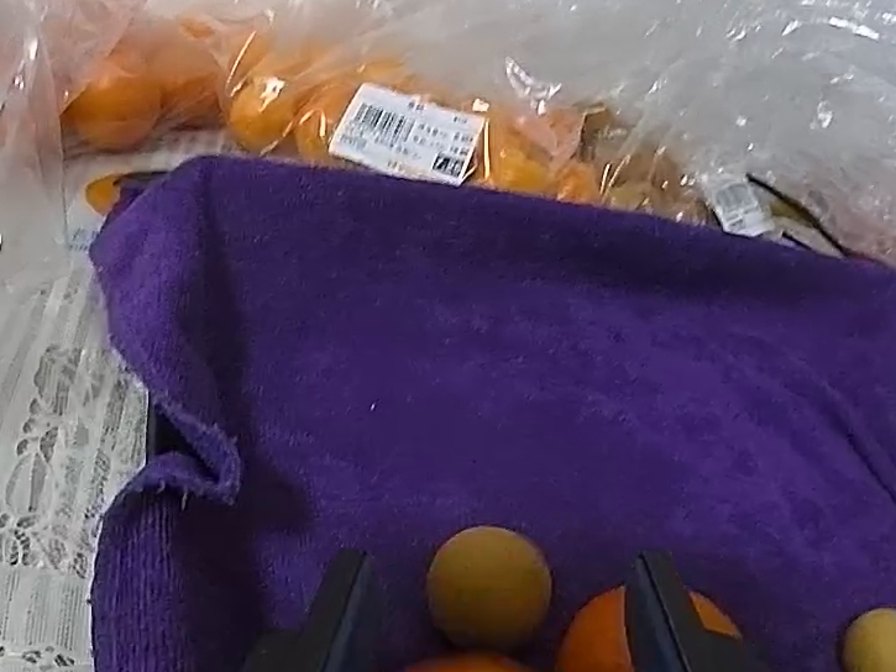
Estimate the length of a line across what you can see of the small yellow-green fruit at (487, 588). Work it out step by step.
Physical size ≈ 2.6 cm
Opposite edges: (427, 583), (552, 595)
Size in the image = √((552 − 427)² + (595 − 583)²) = 126 px
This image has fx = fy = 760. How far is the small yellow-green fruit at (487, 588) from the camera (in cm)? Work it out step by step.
Depth = focal length × physical size ÷ size in the image = 760 × 2.6 ÷ 126 = 15.7 cm
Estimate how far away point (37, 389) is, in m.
0.174
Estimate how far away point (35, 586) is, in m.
0.136
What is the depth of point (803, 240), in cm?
35.7
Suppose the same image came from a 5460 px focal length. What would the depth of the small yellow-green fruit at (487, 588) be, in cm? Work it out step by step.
Depth = focal length × physical size ÷ size in the image = 5460 × 2.6 ÷ 126 = 112.7 cm
